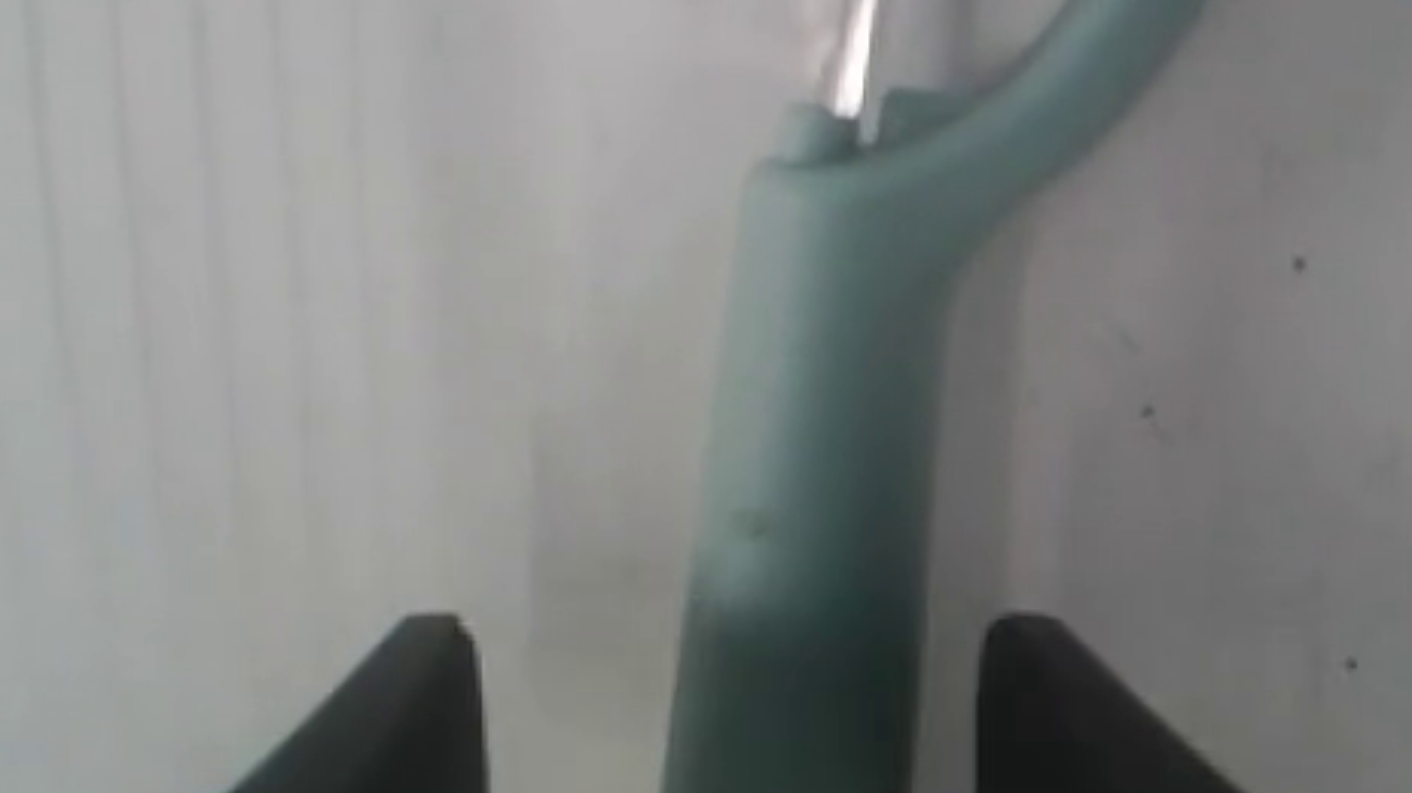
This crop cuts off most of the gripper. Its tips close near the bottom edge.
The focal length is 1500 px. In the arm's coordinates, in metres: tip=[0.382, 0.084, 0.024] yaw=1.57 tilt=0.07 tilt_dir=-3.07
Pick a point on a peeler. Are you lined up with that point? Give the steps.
Peeler: at (800, 556)
Where the gripper would land: (738, 756)
Offset right in the image ≈ 0.004 m
Offset up in the image ≈ 0.017 m
Image right, in the arm's axes = (cos(yaw), sin(yaw)) = (cos(1.57), sin(1.57)) = (0.001, 1.000)
Image up, in the arm's axes = (-sin(yaw), cos(yaw)) = (-1.000, 0.001)
Move = offset right · image right + offset up · image up = 0.004 · (0.001, 1.000) + 0.017 · (-1.000, 0.001) = (-0.017, 0.004) m
Goal = tip + move = (0.382, 0.084) + (-0.017, 0.004) = (0.365, 0.088) m
Length of the move = √((-0.017)² + 0.004²) = 0.017 m
Lined up (within 0.02 m)? 0.017 < 0.02, so yes
